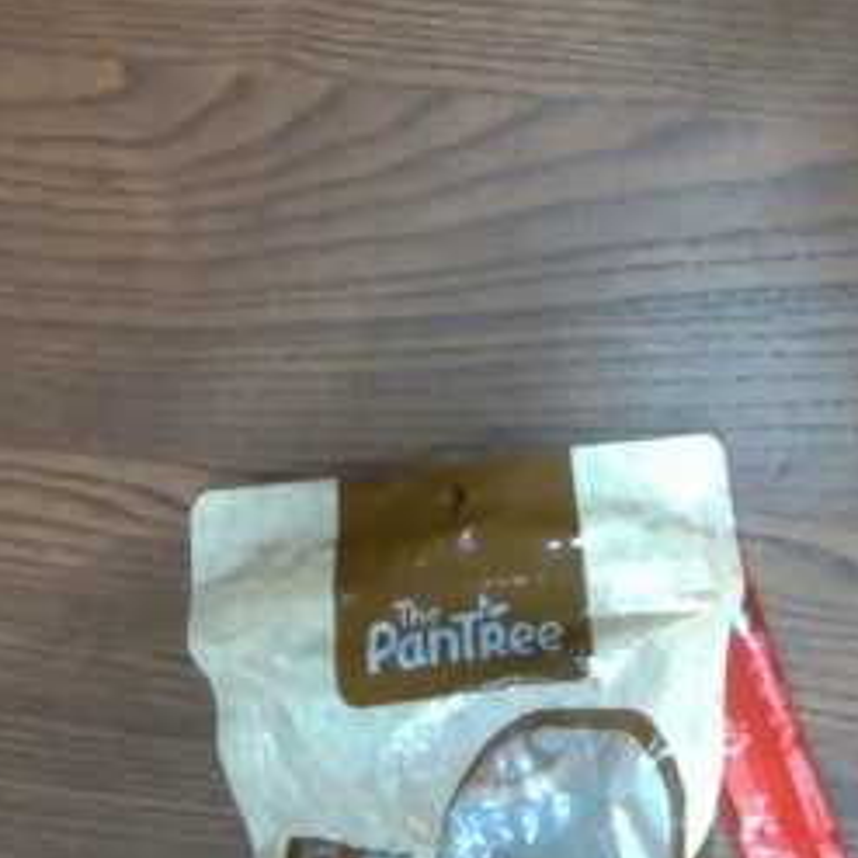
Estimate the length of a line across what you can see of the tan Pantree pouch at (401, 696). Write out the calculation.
Real size ≈ 14.2 cm
Edge pixels: (217, 696), (720, 696)
Size in pixels = 720 − 217 = 503 px
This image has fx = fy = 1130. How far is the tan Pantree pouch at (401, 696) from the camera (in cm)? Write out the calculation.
Distance = focal length × real size / size in pixels = 1130 × 14.2 / 503 = 31.9 cm
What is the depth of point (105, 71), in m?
0.352
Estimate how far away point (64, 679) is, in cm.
33.4
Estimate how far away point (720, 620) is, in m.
0.315
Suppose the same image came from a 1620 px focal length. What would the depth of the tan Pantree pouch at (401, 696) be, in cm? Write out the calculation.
Distance = focal length × real size / size in pixels = 1620 × 14.2 / 503 = 45.7 cm
